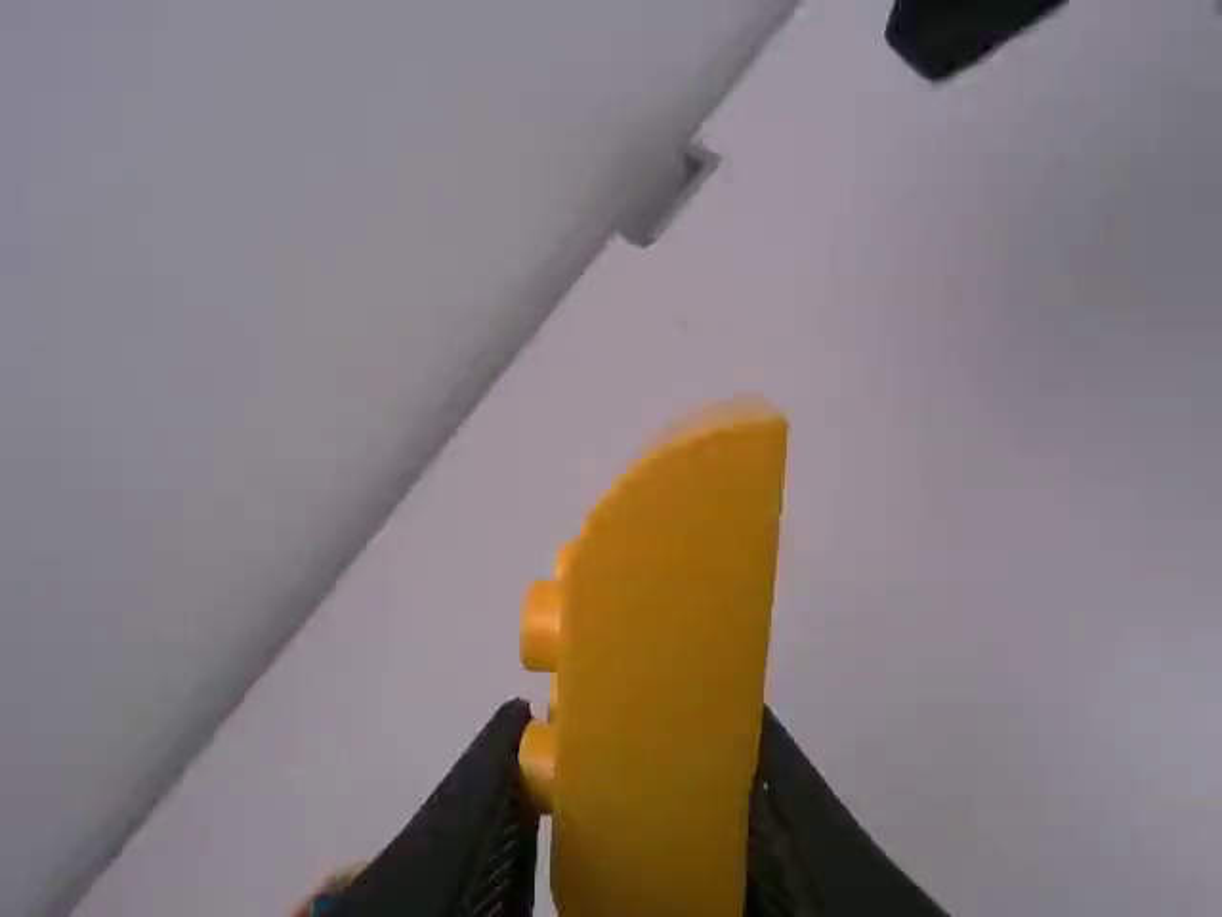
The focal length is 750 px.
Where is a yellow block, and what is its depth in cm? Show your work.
Pixel: (646, 625)
Edges: (522, 645), (764, 667)
Apparent size = √((764 − 522)² + (667 − 645)²) = 243 px
Physical size ≈ 2.3 cm
Depth = focal length × physical size / apparent size = 750 × 2.3 / 243 = 7.1 cm
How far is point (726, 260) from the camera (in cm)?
38.2
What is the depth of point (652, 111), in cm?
43.0
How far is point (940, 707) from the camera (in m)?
0.258
